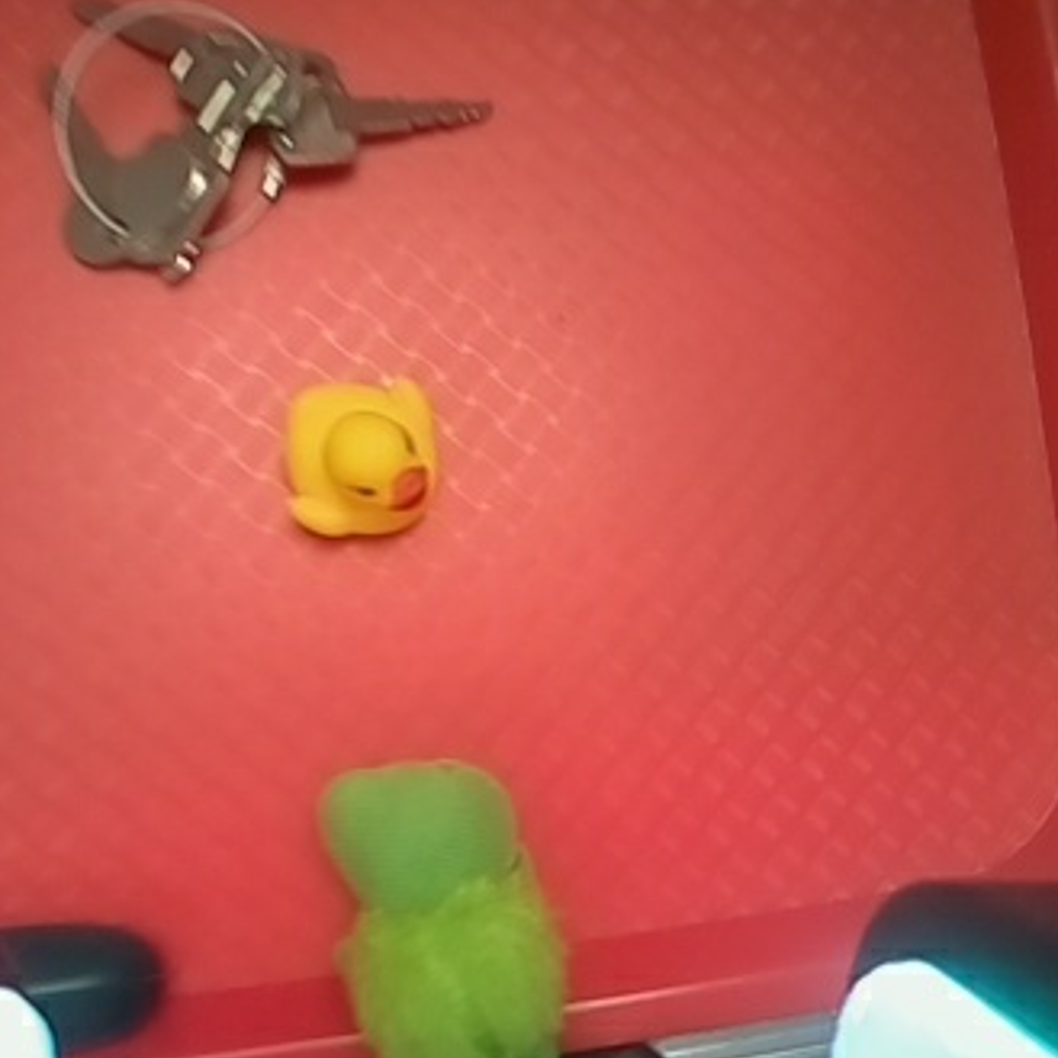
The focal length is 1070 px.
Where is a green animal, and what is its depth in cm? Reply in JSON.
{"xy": [445, 943], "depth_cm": 19.2}
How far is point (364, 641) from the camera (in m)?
0.23
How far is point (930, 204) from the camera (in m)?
0.24
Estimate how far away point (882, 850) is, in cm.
23.5
